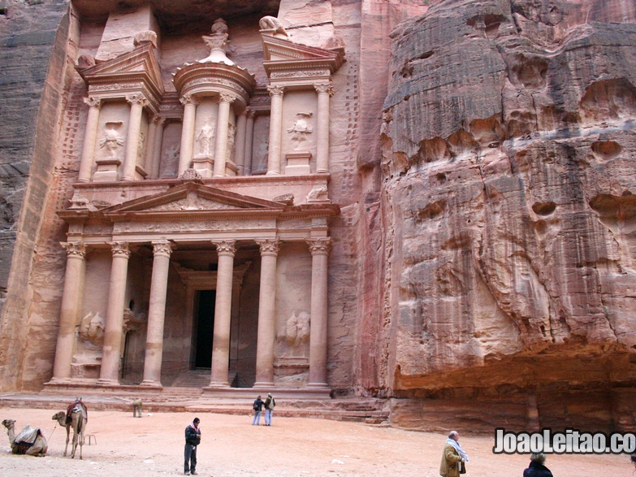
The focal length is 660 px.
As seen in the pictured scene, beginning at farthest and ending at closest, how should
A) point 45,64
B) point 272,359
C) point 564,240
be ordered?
point 45,64, point 272,359, point 564,240

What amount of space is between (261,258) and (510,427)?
34.0 feet

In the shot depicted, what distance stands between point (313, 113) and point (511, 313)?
13150 millimetres

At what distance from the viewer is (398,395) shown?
52.8 feet

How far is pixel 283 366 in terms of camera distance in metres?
21.7

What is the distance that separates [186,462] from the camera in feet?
33.4

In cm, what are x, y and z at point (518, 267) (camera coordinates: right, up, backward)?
(442, -64, -1455)

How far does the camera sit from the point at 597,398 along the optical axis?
50.3 feet

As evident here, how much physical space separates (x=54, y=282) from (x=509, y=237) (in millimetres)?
16830

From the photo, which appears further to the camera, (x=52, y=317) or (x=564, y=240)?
(x=52, y=317)

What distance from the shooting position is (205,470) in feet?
34.8

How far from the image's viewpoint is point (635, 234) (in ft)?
46.3

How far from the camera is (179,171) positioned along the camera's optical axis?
81.3 ft

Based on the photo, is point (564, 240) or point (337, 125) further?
point (337, 125)

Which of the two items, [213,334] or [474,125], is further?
[213,334]

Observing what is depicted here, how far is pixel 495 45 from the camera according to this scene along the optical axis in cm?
1698

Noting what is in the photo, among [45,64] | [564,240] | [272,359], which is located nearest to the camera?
[564,240]

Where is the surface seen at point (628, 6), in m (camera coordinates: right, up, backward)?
(8.52, 6.38, -18.10)

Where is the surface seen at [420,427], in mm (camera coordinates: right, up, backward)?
(2407, -4432, -15544)

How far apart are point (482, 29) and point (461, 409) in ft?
32.0

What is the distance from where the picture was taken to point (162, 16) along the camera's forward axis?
28977 millimetres

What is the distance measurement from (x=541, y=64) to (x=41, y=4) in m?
20.6

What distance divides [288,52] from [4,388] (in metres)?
15.5
